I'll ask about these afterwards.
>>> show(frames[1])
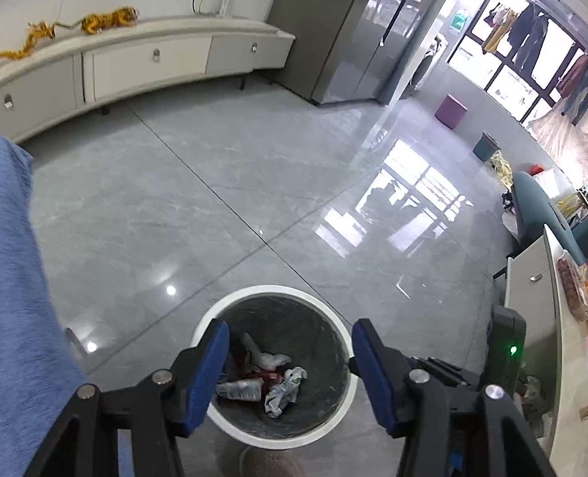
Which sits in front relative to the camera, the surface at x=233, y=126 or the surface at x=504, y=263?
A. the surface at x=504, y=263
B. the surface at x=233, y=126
B.
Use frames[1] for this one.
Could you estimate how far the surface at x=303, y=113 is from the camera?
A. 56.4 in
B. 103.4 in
A.
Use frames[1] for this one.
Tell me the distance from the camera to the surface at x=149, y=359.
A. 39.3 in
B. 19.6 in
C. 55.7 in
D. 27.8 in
B.
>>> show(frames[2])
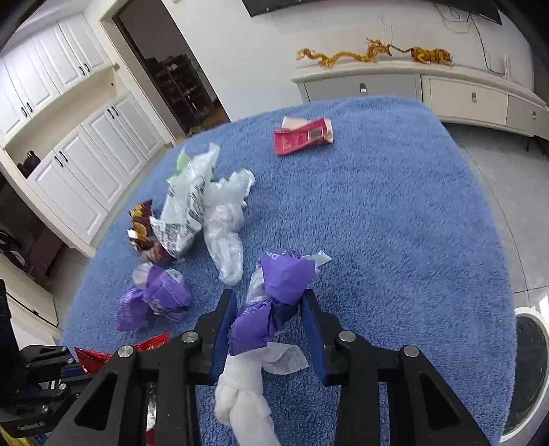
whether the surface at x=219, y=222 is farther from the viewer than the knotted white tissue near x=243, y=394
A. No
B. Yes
B.
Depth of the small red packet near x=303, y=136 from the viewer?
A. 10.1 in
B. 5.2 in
A.
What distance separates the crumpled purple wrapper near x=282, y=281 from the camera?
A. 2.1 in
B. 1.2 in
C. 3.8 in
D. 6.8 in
C.
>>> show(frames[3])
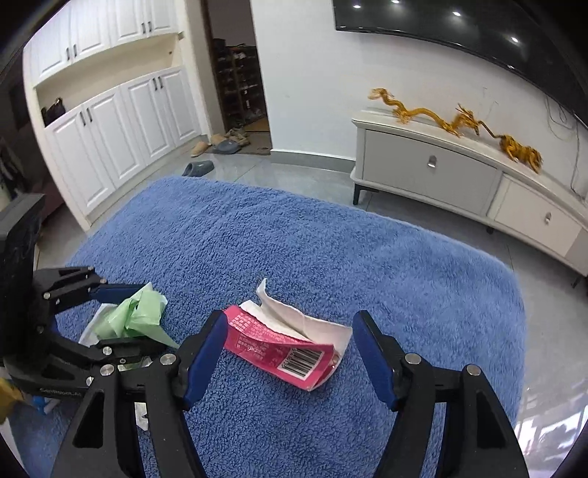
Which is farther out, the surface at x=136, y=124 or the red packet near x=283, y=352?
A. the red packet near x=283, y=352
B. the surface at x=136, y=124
B.
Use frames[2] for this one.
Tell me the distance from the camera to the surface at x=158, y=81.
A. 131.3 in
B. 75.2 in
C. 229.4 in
B.
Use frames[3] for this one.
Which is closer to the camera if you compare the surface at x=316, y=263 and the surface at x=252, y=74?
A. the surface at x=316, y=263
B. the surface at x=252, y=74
A.
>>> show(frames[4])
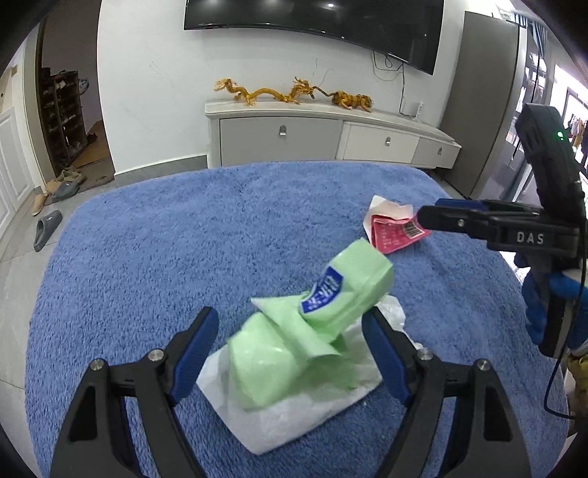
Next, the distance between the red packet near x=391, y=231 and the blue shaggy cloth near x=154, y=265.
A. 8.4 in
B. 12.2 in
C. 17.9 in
A.
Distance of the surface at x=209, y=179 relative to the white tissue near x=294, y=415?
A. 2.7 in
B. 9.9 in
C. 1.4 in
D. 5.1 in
B.
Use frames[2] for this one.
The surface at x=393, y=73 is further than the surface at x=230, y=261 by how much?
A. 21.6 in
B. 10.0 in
A.
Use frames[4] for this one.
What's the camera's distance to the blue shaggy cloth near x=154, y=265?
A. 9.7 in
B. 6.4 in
B.
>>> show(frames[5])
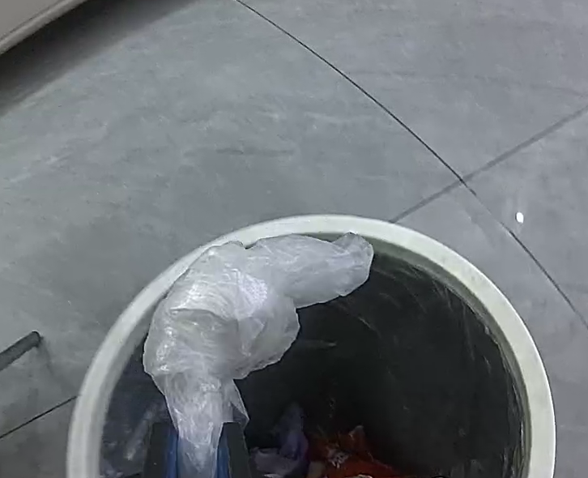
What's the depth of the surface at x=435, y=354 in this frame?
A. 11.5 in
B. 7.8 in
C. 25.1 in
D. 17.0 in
A.
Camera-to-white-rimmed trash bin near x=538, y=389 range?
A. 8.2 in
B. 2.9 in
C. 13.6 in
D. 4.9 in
A.
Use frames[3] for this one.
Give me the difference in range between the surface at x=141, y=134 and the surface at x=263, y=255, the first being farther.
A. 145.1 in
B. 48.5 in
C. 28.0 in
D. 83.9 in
B.
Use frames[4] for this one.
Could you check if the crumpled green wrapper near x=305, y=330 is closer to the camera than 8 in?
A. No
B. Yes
B.
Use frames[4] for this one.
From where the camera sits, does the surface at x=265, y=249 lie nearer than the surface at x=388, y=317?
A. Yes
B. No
B.
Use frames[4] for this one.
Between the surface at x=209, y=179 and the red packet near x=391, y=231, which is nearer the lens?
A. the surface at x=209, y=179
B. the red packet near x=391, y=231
B.
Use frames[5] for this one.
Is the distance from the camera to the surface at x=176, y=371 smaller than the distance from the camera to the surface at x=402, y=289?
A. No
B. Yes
B.
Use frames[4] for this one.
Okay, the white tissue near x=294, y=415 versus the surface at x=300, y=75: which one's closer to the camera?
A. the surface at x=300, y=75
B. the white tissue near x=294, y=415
B.
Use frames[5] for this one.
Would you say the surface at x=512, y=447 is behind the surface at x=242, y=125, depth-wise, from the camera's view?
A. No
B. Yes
A.
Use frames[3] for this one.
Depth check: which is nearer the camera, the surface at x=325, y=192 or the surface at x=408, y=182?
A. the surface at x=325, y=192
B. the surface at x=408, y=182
B.
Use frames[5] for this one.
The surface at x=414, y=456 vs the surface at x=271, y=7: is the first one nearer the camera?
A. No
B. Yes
B.
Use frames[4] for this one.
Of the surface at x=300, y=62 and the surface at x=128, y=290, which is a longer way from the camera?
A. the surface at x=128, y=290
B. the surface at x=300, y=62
B.
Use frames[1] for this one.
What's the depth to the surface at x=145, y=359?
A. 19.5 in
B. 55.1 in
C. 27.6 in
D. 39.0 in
A.
